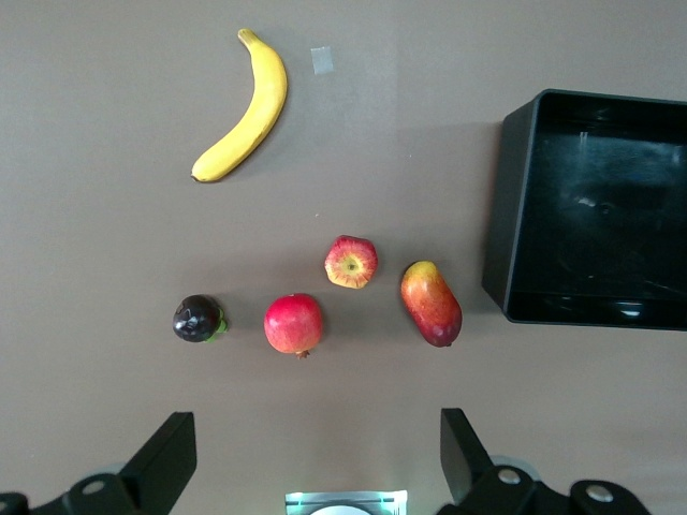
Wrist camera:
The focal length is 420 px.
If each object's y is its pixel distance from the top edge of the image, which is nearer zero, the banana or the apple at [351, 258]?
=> The banana
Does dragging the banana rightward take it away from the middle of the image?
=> No
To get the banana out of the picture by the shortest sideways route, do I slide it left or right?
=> Left
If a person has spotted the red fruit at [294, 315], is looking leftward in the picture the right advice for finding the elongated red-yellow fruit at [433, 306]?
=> No
